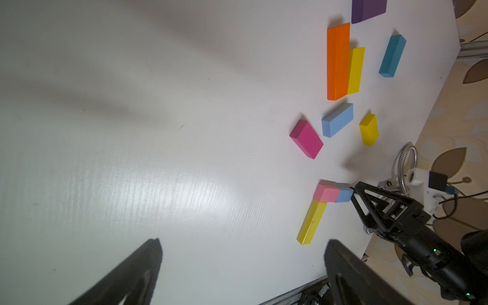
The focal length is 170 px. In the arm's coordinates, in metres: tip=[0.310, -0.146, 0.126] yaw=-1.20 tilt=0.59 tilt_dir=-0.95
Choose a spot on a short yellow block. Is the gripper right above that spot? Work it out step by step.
Short yellow block: pixel (317, 207)
Going straight down, the gripper lands at: (187, 171)
Offset right in the picture ≈ 0.226 m
Offset up in the picture ≈ -0.119 m
Picture right, in the arm's axes = (cos(yaw), sin(yaw)) = (cos(-1.20), sin(-1.20)) = (0.362, -0.932)
Picture up, in the arm's axes = (-sin(yaw), cos(yaw)) = (0.932, 0.362)
Move = offset right × picture right + offset up × picture up = 0.226 × (0.362, -0.932) + (-0.119) × (0.932, 0.362) = (-0.029, -0.254) m
New position = tip + move = (0.310, -0.146) + (-0.029, -0.254) = (0.281, -0.400) m
Length of the move = √((-0.029)² + (-0.254)²) = 0.256 m
Lined up (within 0.02 m)? 0.256 ≥ 0.02, so no
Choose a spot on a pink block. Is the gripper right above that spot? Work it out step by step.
Pink block: pixel (304, 136)
Going straight down, the gripper lands at: (187, 171)
Offset right in the picture ≈ 0.160 m
Offset up in the picture ≈ 0.020 m
Picture right, in the arm's axes = (cos(yaw), sin(yaw)) = (cos(-1.20), sin(-1.20)) = (0.362, -0.932)
Picture up, in the arm's axes = (-sin(yaw), cos(yaw)) = (0.932, 0.362)
Move = offset right × picture right + offset up × picture up = 0.160 × (0.362, -0.932) + 0.020 × (0.932, 0.362) = (0.077, -0.142) m
New position = tip + move = (0.310, -0.146) + (0.077, -0.142) = (0.387, -0.288) m
Length of the move = √(0.077² + (-0.142)²) = 0.162 m
Lined up (within 0.02 m)? 0.162 ≥ 0.02, so no
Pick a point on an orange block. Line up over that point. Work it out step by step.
Orange block: pixel (338, 34)
Going straight down, the gripper lands at: (187, 171)
Offset right in the picture ≈ 0.200 m
Offset up in the picture ≈ 0.142 m
Picture right, in the arm's axes = (cos(yaw), sin(yaw)) = (cos(-1.20), sin(-1.20)) = (0.362, -0.932)
Picture up, in the arm's axes = (-sin(yaw), cos(yaw)) = (0.932, 0.362)
Move = offset right × picture right + offset up × picture up = 0.200 × (0.362, -0.932) + 0.142 × (0.932, 0.362) = (0.205, -0.135) m
New position = tip + move = (0.310, -0.146) + (0.205, -0.135) = (0.515, -0.281) m
Length of the move = √(0.205² + (-0.135)²) = 0.245 m
Lined up before moving (within 0.02 m)? 0.245 ≥ 0.02, so no
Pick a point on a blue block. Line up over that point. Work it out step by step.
Blue block: pixel (334, 122)
Going straight down, the gripper lands at: (187, 171)
Offset right in the picture ≈ 0.226 m
Offset up in the picture ≈ 0.032 m
Picture right, in the arm's axes = (cos(yaw), sin(yaw)) = (cos(-1.20), sin(-1.20)) = (0.362, -0.932)
Picture up, in the arm's axes = (-sin(yaw), cos(yaw)) = (0.932, 0.362)
Move = offset right × picture right + offset up × picture up = 0.226 × (0.362, -0.932) + 0.032 × (0.932, 0.362) = (0.112, -0.199) m
New position = tip + move = (0.310, -0.146) + (0.112, -0.199) = (0.422, -0.345) m
Length of the move = √(0.112² + (-0.199)²) = 0.228 m
Lined up before moving (within 0.02 m)? 0.228 ≥ 0.02, so no
